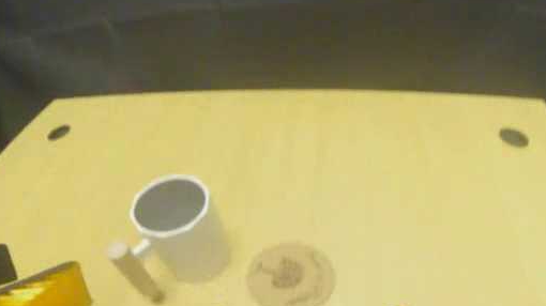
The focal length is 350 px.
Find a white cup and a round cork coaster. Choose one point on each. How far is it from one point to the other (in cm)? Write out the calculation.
White cup: at (172, 214), depth ~ 35.0 cm
Round cork coaster: at (292, 278), depth ~ 35.5 cm
Gap across the image ~ 14.6 cm
Depth gap = 35.5 - 35.0 = 0.5 cm
Distance = sqrt(gap across the image**2 + depth gap**2) = sqrt(14.6**2 + 0.5**2) = 14.6 cm
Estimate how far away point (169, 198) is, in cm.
33.7
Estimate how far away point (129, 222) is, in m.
0.43
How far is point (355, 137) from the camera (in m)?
0.54
